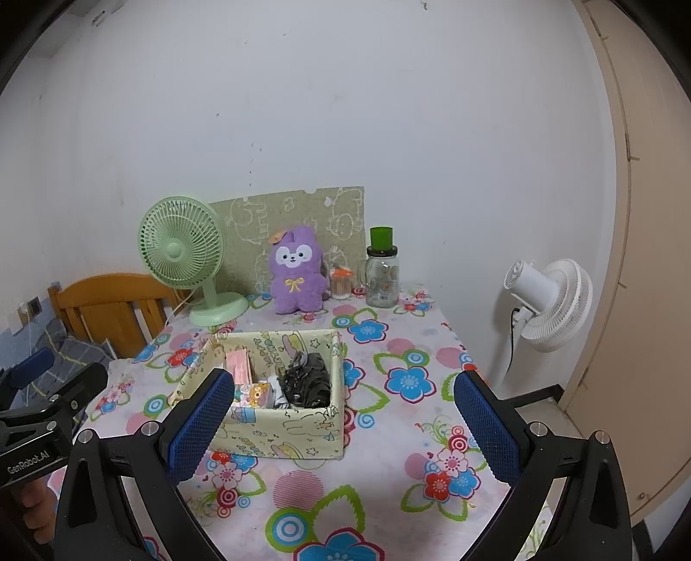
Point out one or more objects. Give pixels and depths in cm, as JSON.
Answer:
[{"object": "floral table", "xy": [388, 496], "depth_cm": 22.9}]

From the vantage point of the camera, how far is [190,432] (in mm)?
69

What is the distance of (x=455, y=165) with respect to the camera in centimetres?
63.2

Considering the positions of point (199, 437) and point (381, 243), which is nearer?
point (199, 437)

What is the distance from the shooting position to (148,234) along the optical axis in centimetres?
46.2

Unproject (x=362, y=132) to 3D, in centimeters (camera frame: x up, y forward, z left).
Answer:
(42.7, 60.0, -5.1)

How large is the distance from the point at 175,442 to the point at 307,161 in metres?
0.696

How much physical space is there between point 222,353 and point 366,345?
26.3cm

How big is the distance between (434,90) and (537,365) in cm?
116.7

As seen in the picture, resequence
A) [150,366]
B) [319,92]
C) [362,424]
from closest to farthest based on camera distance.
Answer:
[362,424]
[150,366]
[319,92]

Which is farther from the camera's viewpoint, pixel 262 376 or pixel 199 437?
pixel 262 376

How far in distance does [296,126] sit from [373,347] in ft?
1.899

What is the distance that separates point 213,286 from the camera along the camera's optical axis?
0.643m

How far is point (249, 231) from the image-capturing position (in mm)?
703

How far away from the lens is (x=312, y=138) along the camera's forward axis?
0.605m

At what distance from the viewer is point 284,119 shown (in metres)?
0.578

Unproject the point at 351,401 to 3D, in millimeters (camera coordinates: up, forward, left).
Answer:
(-157, 373, -11)

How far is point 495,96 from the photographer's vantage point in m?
0.529
